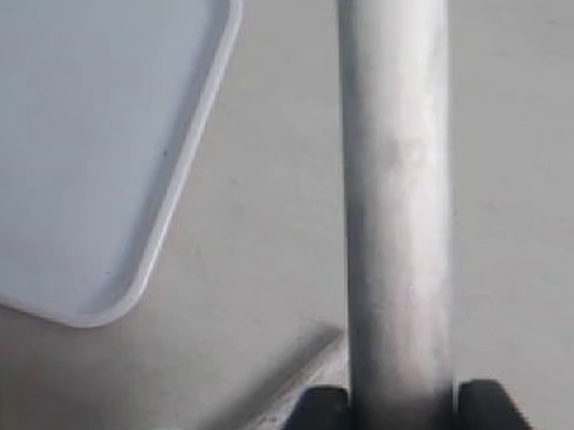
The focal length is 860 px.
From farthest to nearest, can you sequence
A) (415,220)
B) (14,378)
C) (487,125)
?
(14,378) → (487,125) → (415,220)

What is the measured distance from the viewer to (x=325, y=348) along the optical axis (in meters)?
0.406

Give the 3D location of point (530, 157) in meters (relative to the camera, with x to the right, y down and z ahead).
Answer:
(0.115, -0.027, 0.398)

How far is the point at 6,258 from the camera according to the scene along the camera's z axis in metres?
0.455

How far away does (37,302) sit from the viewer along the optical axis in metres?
0.445

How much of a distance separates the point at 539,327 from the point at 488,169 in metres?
0.078

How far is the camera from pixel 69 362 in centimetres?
43.7

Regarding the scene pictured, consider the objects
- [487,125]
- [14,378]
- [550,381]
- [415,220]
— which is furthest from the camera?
[14,378]

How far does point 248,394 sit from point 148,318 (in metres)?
0.063

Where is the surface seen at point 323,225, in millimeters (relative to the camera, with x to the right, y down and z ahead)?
(18, 5, 418)

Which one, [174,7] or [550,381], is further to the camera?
[174,7]

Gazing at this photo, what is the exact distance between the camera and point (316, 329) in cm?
40.9

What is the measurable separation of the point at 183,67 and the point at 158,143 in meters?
0.041

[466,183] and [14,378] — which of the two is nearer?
[466,183]

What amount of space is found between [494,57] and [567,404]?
168 mm

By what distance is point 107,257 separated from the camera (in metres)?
0.442

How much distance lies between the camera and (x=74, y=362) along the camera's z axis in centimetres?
43.7

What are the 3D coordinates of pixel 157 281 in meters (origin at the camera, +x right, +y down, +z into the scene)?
(-0.063, 0.033, 0.434)

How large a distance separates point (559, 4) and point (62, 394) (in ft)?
1.002

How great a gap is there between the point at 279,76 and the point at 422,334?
349 millimetres

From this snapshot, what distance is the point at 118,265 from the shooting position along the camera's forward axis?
17.30 inches

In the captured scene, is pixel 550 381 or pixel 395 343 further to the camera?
pixel 550 381

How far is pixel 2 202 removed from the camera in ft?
1.516
